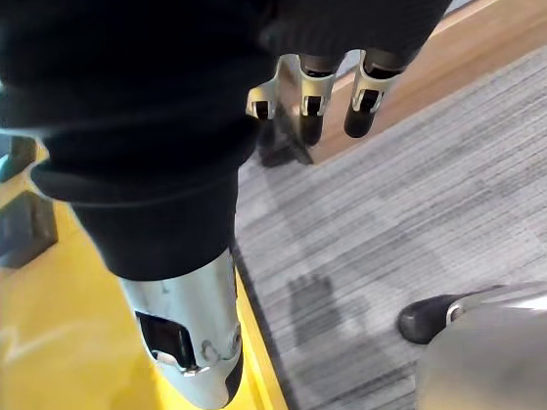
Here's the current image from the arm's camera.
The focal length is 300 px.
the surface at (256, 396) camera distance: 37.0 centimeters.
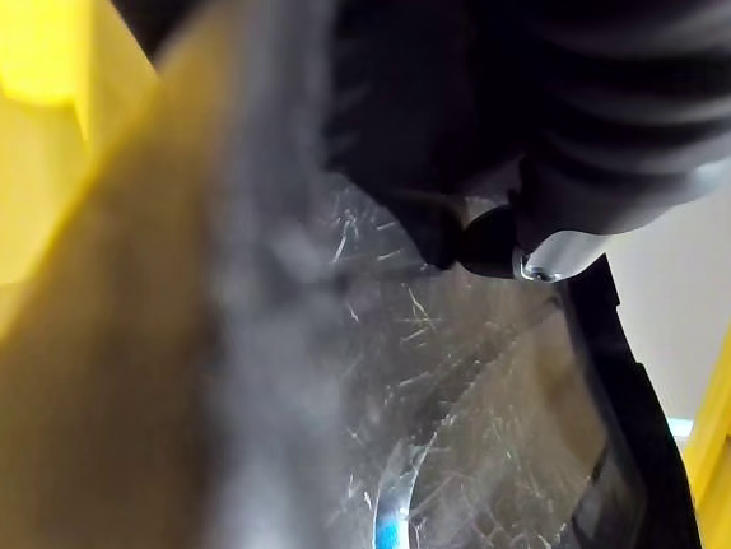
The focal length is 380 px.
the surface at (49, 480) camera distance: 6.6 centimeters.
